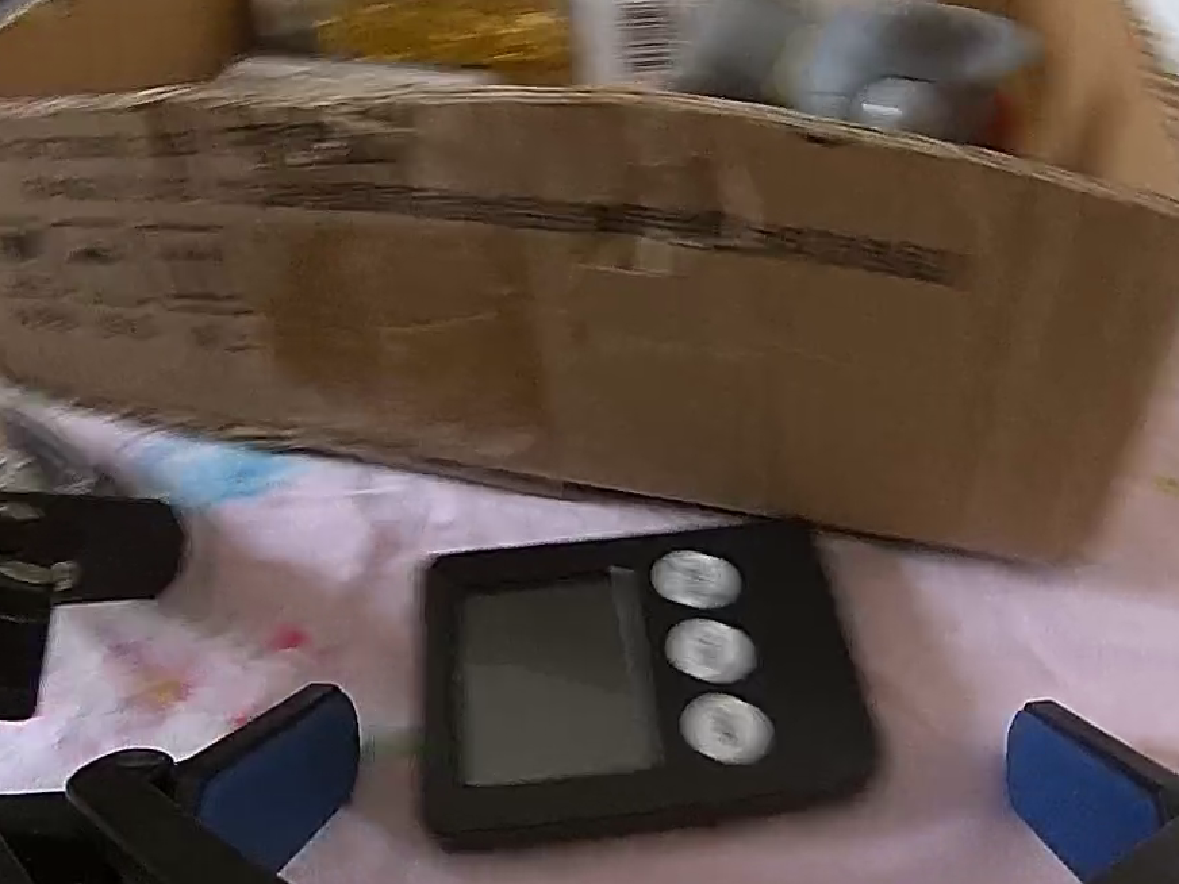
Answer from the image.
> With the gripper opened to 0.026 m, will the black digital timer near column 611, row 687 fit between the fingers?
No
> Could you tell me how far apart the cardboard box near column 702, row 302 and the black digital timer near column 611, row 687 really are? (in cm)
Approximately 5.8 cm
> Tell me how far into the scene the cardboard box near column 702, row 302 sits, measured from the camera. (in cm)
Approximately 14.5 cm
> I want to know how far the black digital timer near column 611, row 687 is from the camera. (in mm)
Approximately 150 mm
